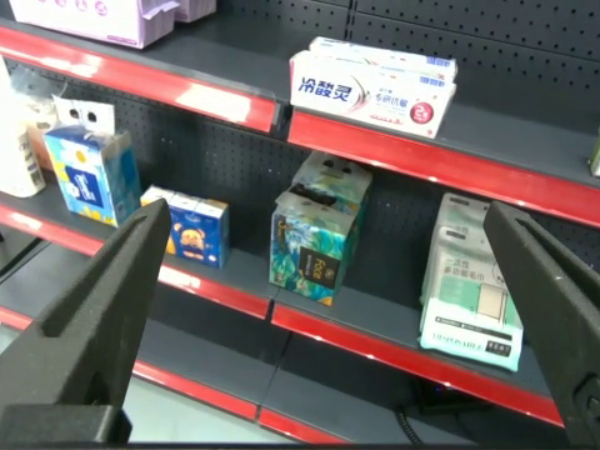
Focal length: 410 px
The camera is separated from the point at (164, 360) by 101.6 cm.
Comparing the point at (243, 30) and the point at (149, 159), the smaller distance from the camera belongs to the point at (243, 30).
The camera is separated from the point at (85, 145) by 74.6 cm.
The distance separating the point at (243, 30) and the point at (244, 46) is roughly 6.9 cm.
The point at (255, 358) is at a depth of 106.1 cm.
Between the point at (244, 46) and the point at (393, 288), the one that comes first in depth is the point at (244, 46).
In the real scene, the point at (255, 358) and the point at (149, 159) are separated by 58.0 cm, point to point.
